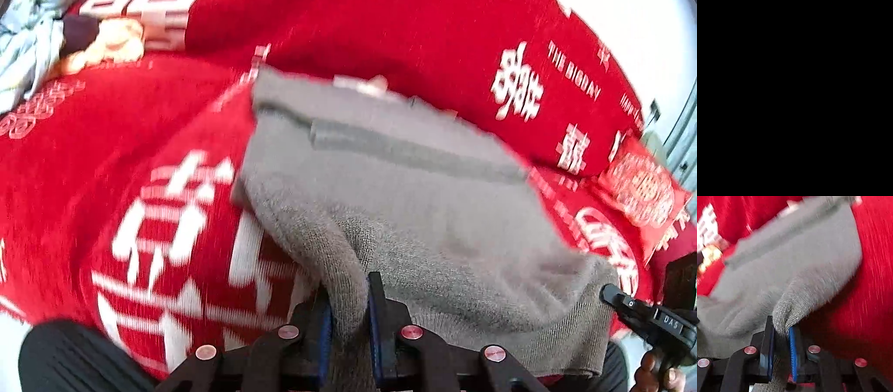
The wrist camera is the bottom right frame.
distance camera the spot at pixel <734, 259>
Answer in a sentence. The estimated depth of the spot at pixel <734, 259> from the camera is 409 mm.
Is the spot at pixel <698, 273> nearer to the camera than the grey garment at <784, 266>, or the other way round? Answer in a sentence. From the camera's viewpoint, the closer of the grey garment at <784, 266> and the spot at pixel <698, 273> is the grey garment at <784, 266>.
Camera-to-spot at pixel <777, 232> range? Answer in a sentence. Along the camera's viewing axis, the spot at pixel <777, 232> is 322 mm out.
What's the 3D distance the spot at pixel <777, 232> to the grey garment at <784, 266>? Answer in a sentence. The spot at pixel <777, 232> and the grey garment at <784, 266> are 128 mm apart.
